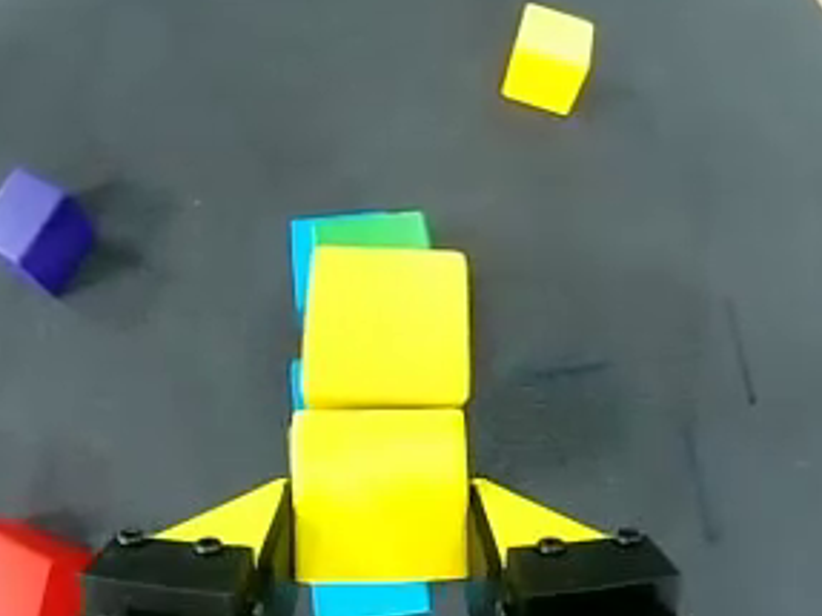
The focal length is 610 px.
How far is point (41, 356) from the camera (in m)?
0.188
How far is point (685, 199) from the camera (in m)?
0.233
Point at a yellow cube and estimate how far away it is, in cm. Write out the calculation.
Pixel: (379, 494)
Opposite edges: (290, 497), (468, 497)
Size in the image = 468 - 290 = 178 px
Physical size ~ 2.8 cm
Distance = focal length * physical size / size in the image = 610 * 2.8 / 178 = 9.6 cm
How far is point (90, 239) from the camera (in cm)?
20.6
